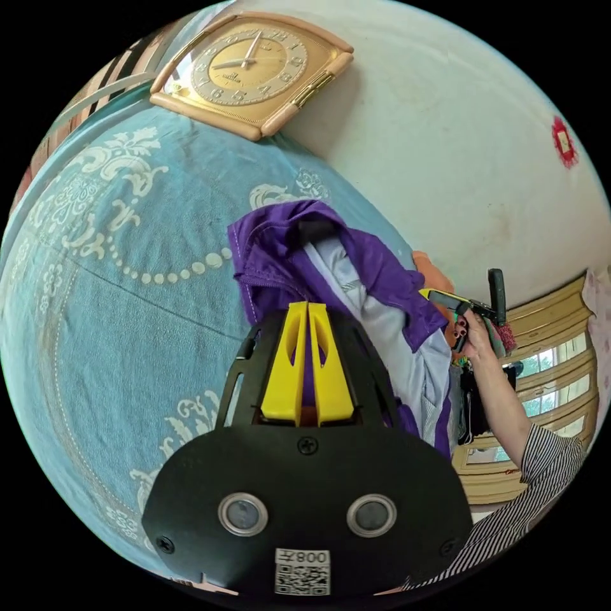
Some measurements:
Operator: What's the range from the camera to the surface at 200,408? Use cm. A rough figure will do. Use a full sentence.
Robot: The distance from the camera to the surface at 200,408 is 15 centimetres.
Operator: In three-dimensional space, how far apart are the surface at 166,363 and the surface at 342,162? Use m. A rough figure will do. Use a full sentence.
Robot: A string stretched from the surface at 166,363 to the surface at 342,162 would measure 0.68 metres.
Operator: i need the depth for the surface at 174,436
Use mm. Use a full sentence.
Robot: Measured from the camera, the surface at 174,436 is 121 millimetres away.
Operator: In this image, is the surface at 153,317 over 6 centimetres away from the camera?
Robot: Yep.
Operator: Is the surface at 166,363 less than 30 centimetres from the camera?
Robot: Yep.
